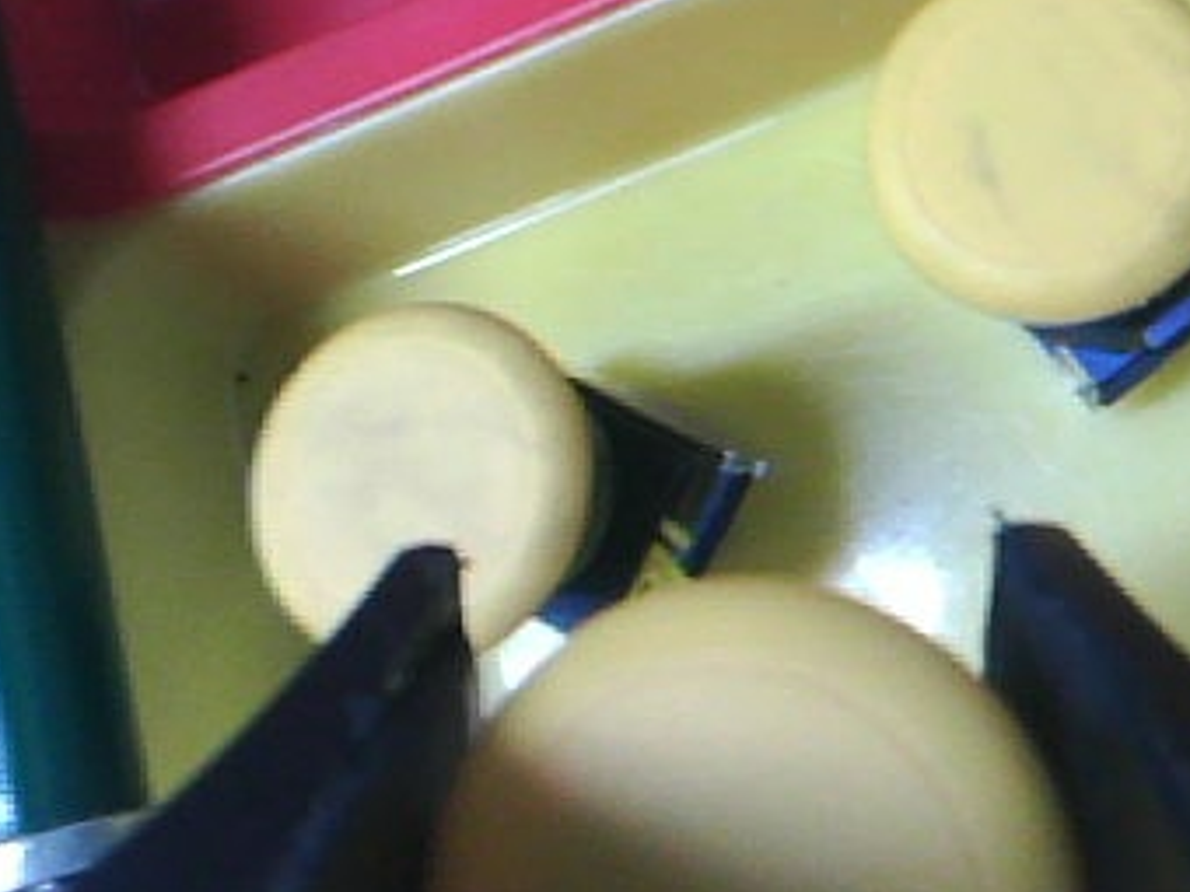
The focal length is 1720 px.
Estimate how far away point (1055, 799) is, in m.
0.092
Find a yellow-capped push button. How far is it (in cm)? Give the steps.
Position in the image: (754, 837)
Edges: (442, 830), (1065, 830)
Size in the image = 1065 − 442 = 623 px
True size ≈ 3.3 cm
Depth = focal length × true size ÷ size in the image = 1720 × 3.3 ÷ 623 = 9.1 cm
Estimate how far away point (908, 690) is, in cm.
9.2
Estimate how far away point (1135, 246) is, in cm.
16.8
